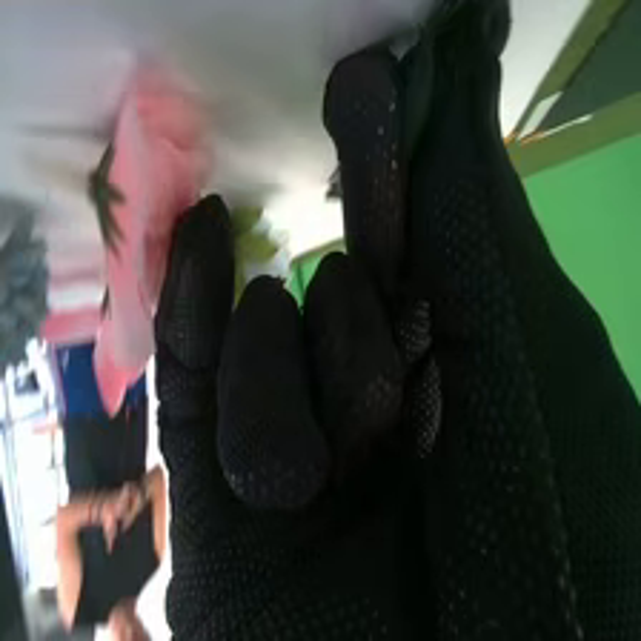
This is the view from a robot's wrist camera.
Q1. From this vantage point, how far off is the spot at pixel (x=27, y=153)? Answer in a sentence.
A1. Along the camera's viewing axis, the spot at pixel (x=27, y=153) is 7.8 cm out.

Q2. Which of these is closer to the viewer: the spot at pixel (x=279, y=261) or the spot at pixel (x=399, y=50)? Answer in a sentence.
A2. Between the spot at pixel (x=279, y=261) and the spot at pixel (x=399, y=50), the one more in the foreground is the spot at pixel (x=399, y=50).

Q3. Work out how far the spot at pixel (x=18, y=241) is from the camera's viewpoint. Answer in a sentence.
A3. The z-distance from the camera to the spot at pixel (x=18, y=241) is 9.9 cm.

Q4. Find the depth of the spot at pixel (x=241, y=44). Answer in a sentence.
A4. The picture puts the spot at pixel (x=241, y=44) at a depth of 7.0 cm.

Q5. So how far away from us is the spot at pixel (x=175, y=78) in this picture? Answer in a sentence.
A5. The picture puts the spot at pixel (x=175, y=78) at a depth of 7.2 cm.

